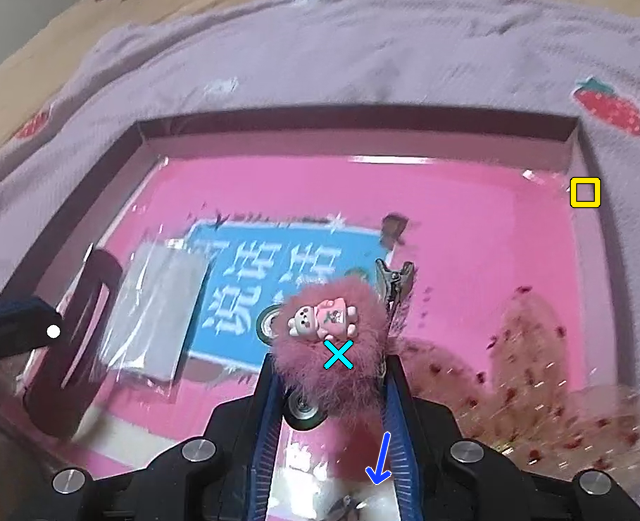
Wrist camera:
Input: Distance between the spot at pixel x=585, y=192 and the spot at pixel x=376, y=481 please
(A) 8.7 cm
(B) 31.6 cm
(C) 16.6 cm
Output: C
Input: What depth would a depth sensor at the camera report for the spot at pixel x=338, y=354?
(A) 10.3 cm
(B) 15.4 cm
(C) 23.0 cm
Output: A
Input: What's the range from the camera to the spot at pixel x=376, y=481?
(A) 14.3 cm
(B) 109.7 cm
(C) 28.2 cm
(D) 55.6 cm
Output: A
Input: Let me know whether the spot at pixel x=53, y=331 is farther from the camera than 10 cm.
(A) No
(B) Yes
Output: B
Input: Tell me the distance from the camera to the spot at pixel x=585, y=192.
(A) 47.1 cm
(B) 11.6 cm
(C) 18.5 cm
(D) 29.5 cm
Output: C
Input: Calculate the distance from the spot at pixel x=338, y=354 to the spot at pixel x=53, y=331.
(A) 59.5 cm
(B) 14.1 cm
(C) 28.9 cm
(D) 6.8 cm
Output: B
